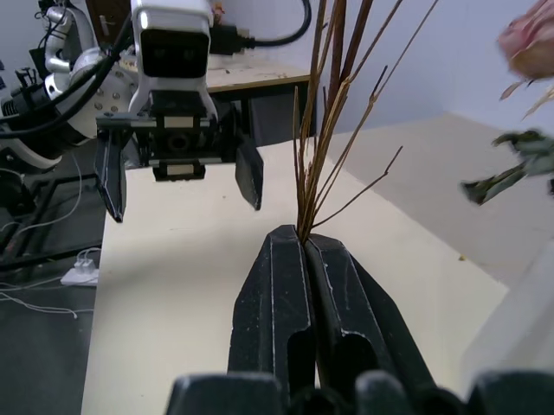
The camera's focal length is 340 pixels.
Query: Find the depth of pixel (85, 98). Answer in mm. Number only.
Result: 261
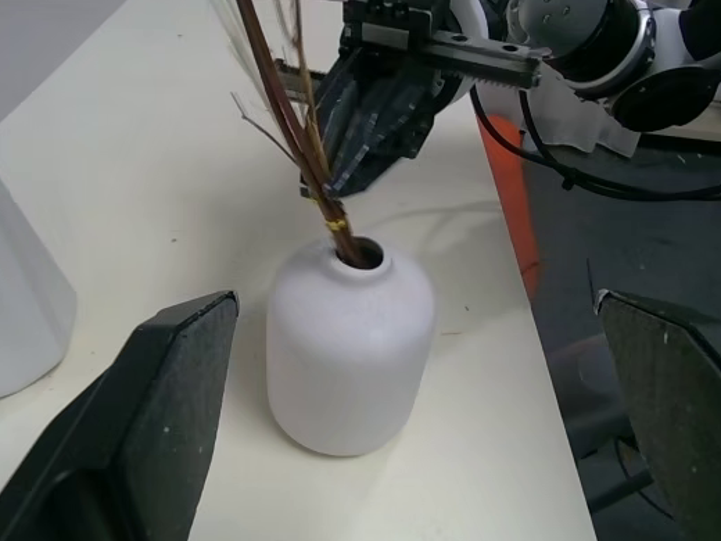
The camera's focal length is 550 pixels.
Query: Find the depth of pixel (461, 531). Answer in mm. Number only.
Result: 233
